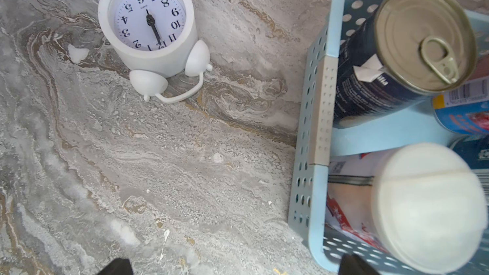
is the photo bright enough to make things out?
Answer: yes, it's lit well enough to see the objects clearly, though the image is a bit soft.
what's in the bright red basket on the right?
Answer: the basket is actually light blue, and it holds cans and other containers.
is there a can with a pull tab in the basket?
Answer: yes, there's a can with a ring pull on its end in the basket.
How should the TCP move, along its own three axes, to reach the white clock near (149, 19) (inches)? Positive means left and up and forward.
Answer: [+3.2, +3.5, +6.8]
